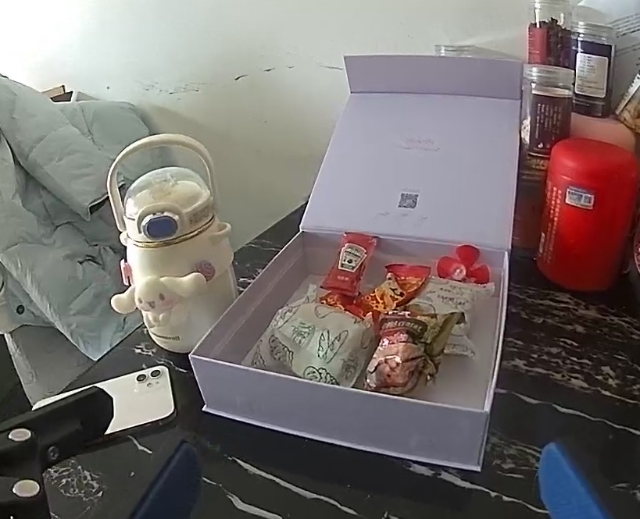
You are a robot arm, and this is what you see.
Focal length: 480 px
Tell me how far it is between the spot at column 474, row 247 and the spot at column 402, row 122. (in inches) They're about 7.8 inches apart.
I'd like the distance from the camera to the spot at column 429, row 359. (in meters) Looks like 0.336 meters.
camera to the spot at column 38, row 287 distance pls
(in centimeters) It's 75.1 centimeters away.
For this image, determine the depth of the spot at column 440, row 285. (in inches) That's 16.5 inches.
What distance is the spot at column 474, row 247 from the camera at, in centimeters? About 45.8 centimeters.
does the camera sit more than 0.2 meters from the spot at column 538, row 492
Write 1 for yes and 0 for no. 1
